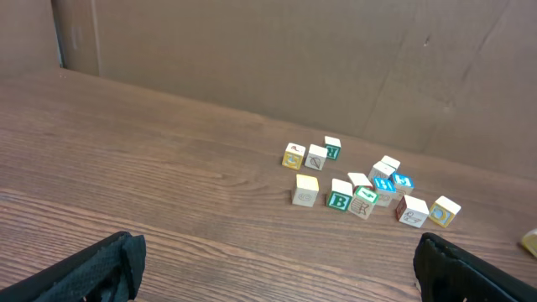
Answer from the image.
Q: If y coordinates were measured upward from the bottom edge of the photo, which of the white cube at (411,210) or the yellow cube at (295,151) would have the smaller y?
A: the white cube
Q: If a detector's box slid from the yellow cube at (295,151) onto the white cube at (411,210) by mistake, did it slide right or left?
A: right
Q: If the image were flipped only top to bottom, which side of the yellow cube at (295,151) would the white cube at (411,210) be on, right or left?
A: right
